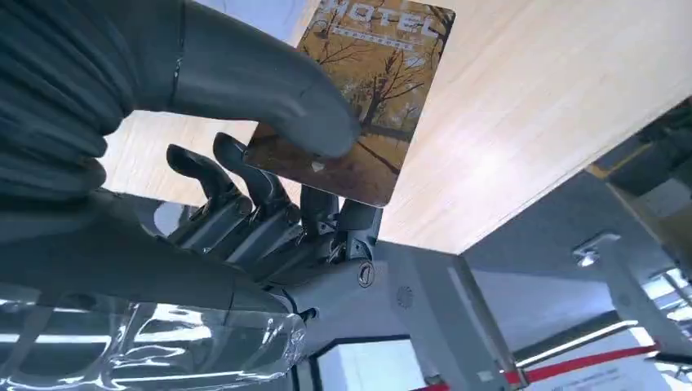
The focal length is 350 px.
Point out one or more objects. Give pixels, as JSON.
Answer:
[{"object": "brown hotel key card", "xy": [359, 114]}]

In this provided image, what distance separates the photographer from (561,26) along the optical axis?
281mm

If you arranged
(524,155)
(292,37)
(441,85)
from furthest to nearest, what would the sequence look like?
(524,155) > (441,85) > (292,37)

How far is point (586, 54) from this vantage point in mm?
311

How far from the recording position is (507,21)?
0.266 m

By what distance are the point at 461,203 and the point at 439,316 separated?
0.925 m

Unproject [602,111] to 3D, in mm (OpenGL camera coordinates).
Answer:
(282, 96, -385)

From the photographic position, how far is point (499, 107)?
0.338m

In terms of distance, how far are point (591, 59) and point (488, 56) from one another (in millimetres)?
112

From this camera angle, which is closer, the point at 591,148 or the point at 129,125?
the point at 129,125

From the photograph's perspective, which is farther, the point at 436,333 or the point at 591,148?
the point at 436,333

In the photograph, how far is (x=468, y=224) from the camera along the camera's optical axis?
0.518 m

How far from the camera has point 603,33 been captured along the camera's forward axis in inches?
11.75

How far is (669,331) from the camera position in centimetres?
253.5

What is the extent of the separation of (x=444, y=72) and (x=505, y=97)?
0.263 ft

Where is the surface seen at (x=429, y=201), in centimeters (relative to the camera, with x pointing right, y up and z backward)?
(10.4, -0.4, -44.3)

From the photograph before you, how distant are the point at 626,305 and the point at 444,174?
329.2 centimetres

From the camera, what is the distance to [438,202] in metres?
0.450
